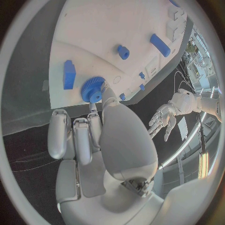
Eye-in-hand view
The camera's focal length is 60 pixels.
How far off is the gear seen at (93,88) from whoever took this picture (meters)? Roughly 0.119 meters
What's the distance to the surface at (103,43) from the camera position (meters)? Roughly 0.062 meters
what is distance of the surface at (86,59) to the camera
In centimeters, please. Roughly 7.7 centimeters
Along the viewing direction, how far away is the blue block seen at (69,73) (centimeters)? Roughly 5.6 centimeters
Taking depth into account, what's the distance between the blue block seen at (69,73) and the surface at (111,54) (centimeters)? Roughly 6.5 centimeters
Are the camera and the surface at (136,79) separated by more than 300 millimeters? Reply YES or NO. NO
